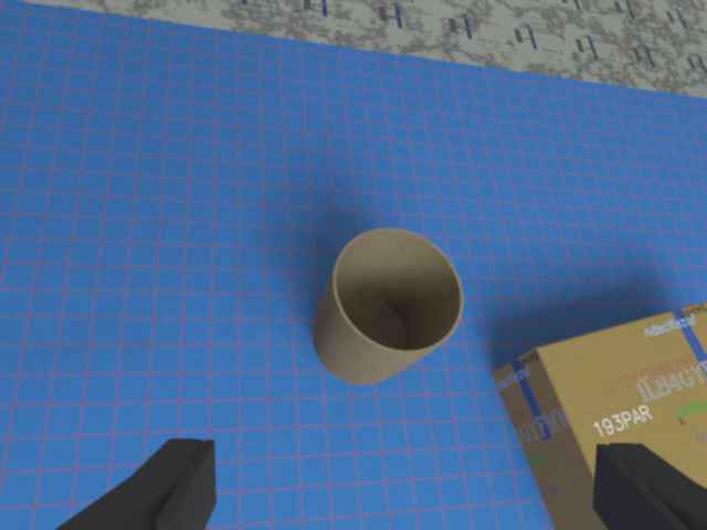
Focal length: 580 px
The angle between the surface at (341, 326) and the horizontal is 89 degrees.
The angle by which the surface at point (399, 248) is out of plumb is 3 degrees.
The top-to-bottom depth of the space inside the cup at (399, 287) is 2.4 inches.
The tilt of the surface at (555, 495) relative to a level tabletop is 90 degrees.
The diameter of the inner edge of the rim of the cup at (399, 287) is 2.2 inches.
